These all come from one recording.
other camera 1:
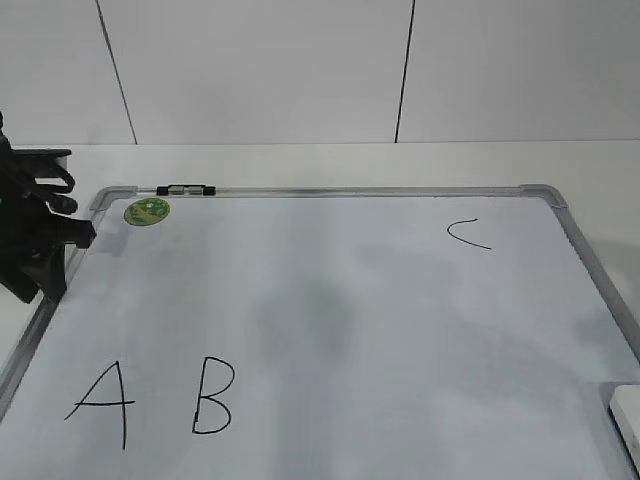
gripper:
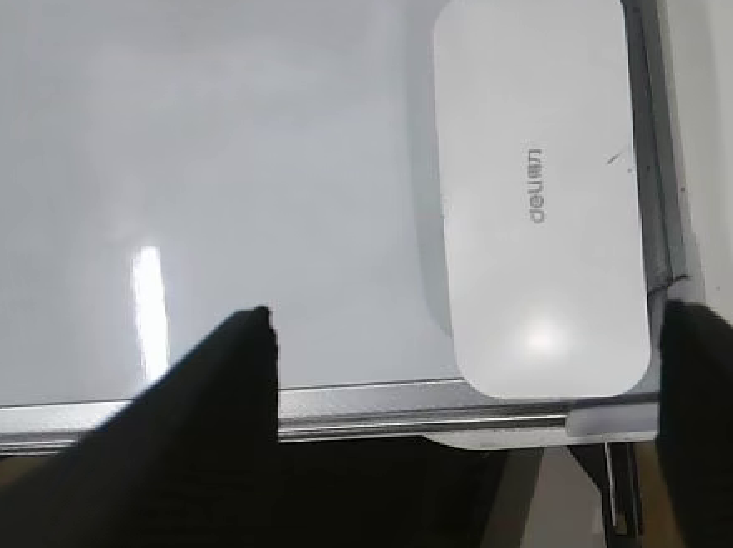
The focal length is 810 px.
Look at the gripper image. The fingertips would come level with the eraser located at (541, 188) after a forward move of 138 mm.
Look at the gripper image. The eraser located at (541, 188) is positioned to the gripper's right.
